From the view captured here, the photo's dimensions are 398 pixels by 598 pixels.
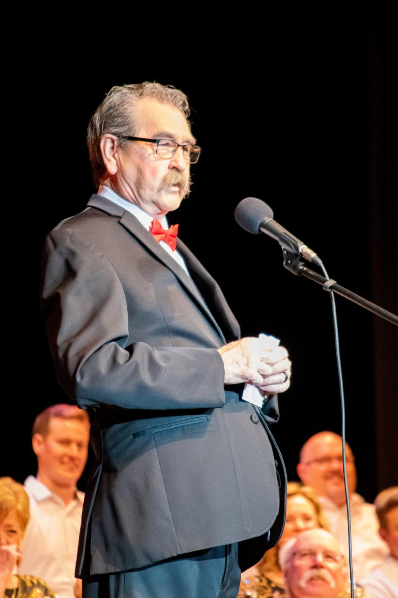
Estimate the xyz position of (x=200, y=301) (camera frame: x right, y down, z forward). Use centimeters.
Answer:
(0, 1, 315)

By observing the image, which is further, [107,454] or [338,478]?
[338,478]

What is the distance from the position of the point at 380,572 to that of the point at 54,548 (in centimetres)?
165

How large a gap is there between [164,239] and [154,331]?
545 mm

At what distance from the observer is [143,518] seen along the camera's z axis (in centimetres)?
264

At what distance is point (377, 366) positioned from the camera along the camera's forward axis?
8164 mm

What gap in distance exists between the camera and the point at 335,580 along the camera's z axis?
6477mm

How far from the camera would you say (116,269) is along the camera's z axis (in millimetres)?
2941

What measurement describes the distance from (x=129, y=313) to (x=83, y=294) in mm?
150

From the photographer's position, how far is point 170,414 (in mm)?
2799

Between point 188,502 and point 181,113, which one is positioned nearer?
point 188,502

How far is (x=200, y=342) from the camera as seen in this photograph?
9.95 feet

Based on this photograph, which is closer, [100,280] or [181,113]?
[100,280]

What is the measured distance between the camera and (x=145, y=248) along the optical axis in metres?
3.14

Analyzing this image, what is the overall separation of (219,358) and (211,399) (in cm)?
12

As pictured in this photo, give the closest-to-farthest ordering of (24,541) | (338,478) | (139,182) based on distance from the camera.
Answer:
(139,182) → (24,541) → (338,478)

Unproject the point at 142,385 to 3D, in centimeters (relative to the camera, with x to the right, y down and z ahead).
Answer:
(-10, 16, 261)

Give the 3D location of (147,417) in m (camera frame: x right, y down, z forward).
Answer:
(-0.10, 0.23, 2.79)

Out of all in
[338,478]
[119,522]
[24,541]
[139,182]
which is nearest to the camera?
[119,522]

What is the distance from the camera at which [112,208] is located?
327cm

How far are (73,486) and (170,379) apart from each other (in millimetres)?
4779

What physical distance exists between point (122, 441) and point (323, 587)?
3.87 metres

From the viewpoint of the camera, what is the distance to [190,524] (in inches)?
104
